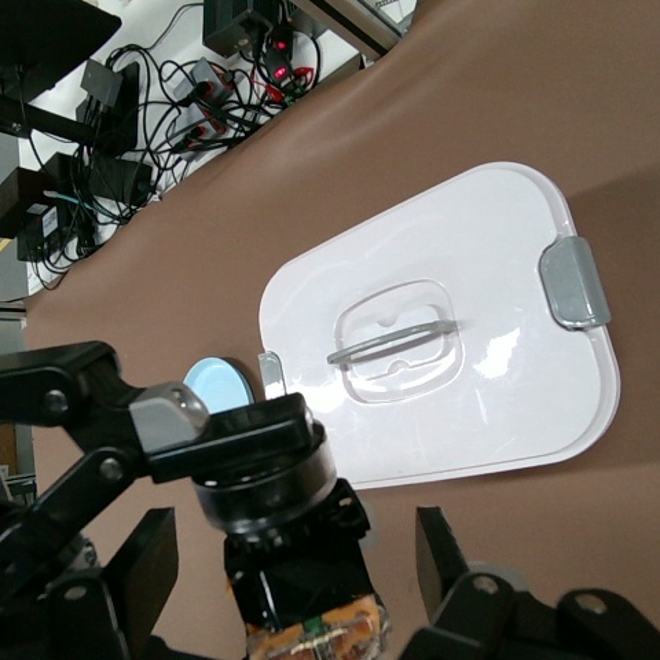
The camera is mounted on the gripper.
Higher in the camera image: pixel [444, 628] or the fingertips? the fingertips
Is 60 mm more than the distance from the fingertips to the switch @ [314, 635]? yes
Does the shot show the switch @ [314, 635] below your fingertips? yes
